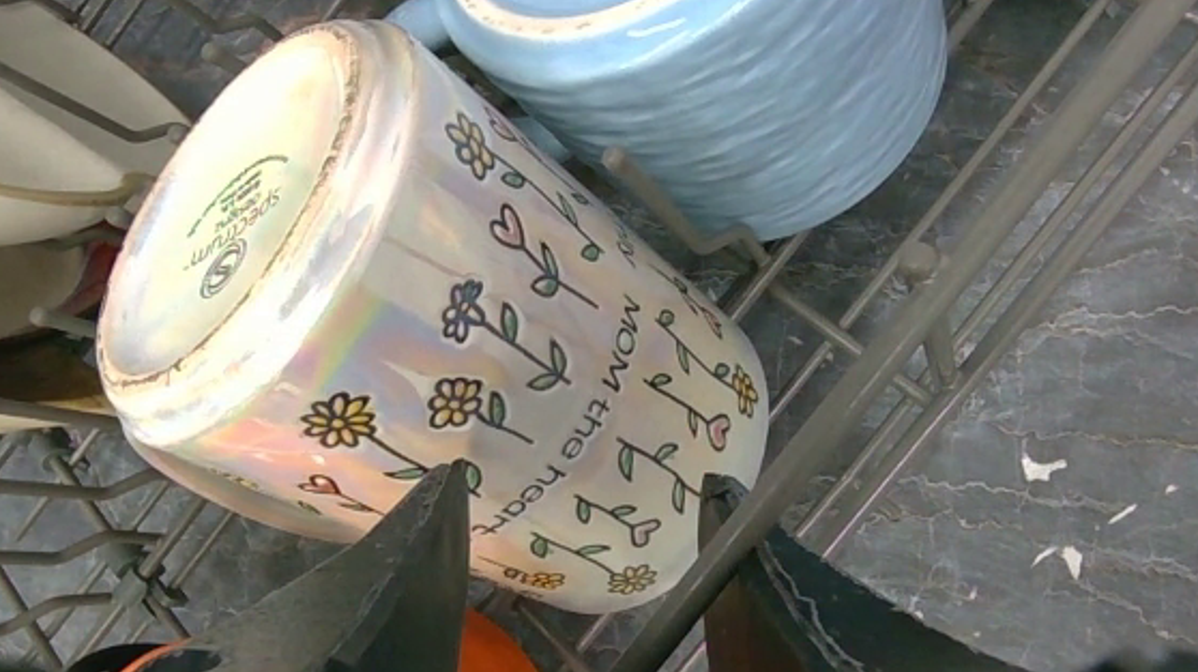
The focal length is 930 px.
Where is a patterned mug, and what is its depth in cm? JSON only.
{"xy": [393, 310], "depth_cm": 15.0}
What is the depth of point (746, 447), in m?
0.226
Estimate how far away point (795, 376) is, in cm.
27.5
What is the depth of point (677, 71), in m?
0.182
